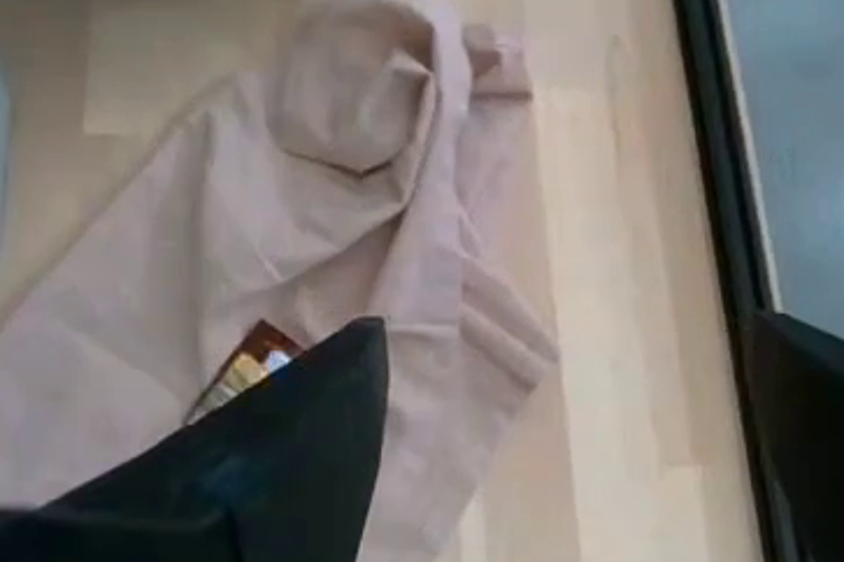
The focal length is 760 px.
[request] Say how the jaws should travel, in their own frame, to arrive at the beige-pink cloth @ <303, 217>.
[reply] Left by 10.5 centimetres / down by 7.1 centimetres / forward by 25.8 centimetres.
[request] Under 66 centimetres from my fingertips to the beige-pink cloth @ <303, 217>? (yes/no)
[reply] Yes.
